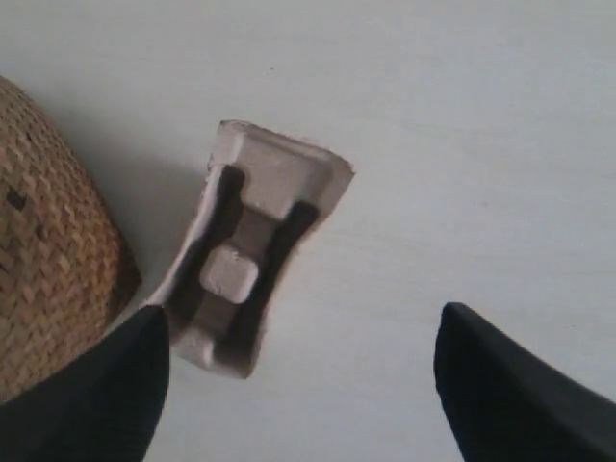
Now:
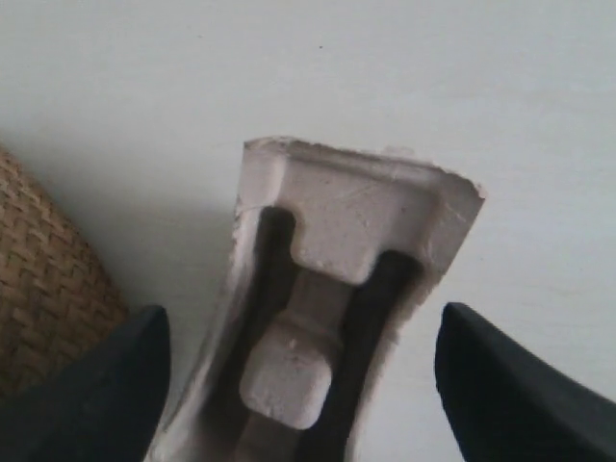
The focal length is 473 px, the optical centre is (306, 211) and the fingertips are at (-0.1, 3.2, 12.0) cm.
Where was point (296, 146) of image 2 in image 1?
[251, 128]
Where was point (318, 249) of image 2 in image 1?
[257, 195]
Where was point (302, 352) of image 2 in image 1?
[241, 256]
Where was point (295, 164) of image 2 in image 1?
[249, 139]
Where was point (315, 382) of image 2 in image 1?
[247, 274]
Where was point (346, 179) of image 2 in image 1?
[279, 153]
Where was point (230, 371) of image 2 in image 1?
[192, 270]
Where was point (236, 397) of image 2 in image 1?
[196, 283]
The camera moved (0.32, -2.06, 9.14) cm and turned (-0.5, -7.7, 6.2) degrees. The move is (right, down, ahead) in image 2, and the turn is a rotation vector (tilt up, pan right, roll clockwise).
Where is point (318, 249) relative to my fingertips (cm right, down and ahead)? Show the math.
Same point in image 1: (257, 195)
Lens distortion: small
Corrected for the turn = (257, 195) rotated by (0.5, 7.7, -6.2) degrees = (319, 193)
Disparity in y = 193 - 249 = -56 px
Pixels from centre = 193 - 211 = -18 px
Depth = (focal length * move down - pixels from centre * move ahead) / disparity = (473 * (-2.06) - (-18) * 9.14) / (-56) = (-974.38 - (-164.52)) / (-56) = -809.86 / (-56) = 14.5 cm
Right of the camera = (x - centre x) * depth / focal length = (318 - 306) * 14.5 / 473 = 0.4 cm
Down from the camera = (y - centre y) * depth / focal length = (249 - 211) * 14.5 / 473 = 1.2 cm
Offset = (right, down, depth) - fingertips = (0.4, 1.2, 14.5) - (-0.1, 3.2, 12.0) = (0.5, -2.0, 2.5) cm
Between the fingers? no
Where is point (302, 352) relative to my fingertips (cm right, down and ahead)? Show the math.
Same point in image 1: (241, 256)
Lens distortion: small
Corrected for the turn = (241, 256) rotated by (0.5, 7.7, -6.2) degrees = (310, 255)
Disparity in y = 255 - 352 = -97 px
Pixels from centre = 255 - 211 = 44 px
Depth = (focal length * move down - pixels from centre * move ahead) / disparity = (473 * (-2.06) - 44 * 9.14) / (-97) = (-974.38 - 402.16) / (-97) = -1376.54 / (-97) = 14.2 cm
Right of the camera = (x - centre x) * depth / focal length = (302 - 306) * 14.2 / 473 = -0.1 cm
Down from the camera = (y - centre y) * depth / focal length = (352 - 211) * 14.2 / 473 = 4.2 cm
Offset = (right, down, depth) - fingertips = (-0.1, 4.2, 14.2) - (-0.1, 3.2, 12.0) = (0.0, 1.0, 2.2) cm
Between the fingers? no
